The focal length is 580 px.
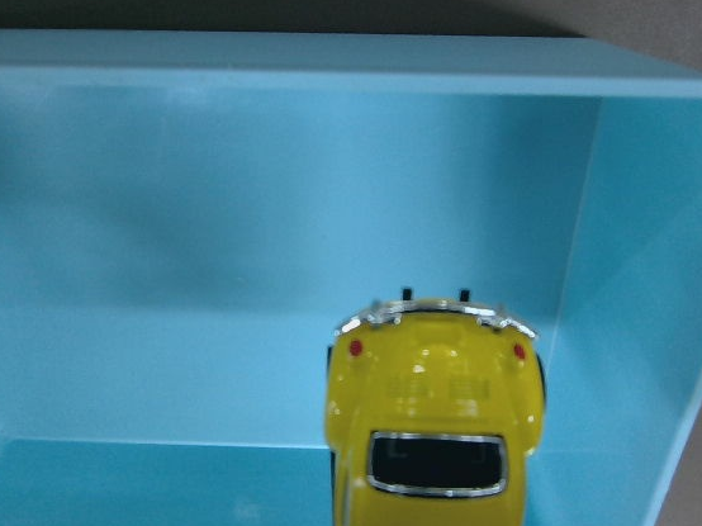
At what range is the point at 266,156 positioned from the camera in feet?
0.758

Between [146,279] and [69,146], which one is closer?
[69,146]

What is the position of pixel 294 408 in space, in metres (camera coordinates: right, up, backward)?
(-0.028, -0.073, -0.296)

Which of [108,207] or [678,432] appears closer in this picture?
[678,432]

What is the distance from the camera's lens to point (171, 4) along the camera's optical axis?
0.207 metres

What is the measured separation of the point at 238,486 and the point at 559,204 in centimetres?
20.5

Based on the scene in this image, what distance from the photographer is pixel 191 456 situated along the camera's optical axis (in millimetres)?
311

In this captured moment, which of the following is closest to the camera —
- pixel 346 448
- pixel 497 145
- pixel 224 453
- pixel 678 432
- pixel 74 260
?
pixel 346 448

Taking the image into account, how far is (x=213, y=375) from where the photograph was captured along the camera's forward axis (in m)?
0.291

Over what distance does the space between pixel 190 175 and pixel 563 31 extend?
15.1 centimetres

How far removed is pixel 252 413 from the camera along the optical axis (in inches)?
11.86

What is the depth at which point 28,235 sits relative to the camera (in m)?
0.261

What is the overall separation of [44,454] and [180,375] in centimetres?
9.3

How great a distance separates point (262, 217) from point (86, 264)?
0.086 meters

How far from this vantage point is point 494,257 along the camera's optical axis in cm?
24.3

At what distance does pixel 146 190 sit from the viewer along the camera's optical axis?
0.800ft

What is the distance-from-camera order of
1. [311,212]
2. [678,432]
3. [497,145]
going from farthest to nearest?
[311,212] > [497,145] > [678,432]

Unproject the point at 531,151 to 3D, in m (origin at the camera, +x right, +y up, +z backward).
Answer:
(0.069, 0.043, -0.220)

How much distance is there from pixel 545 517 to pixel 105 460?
0.737ft

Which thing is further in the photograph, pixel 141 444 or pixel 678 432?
pixel 141 444

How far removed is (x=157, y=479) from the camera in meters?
0.303

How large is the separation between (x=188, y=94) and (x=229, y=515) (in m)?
0.197

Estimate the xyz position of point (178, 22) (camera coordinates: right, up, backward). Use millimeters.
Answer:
(-62, 87, -209)
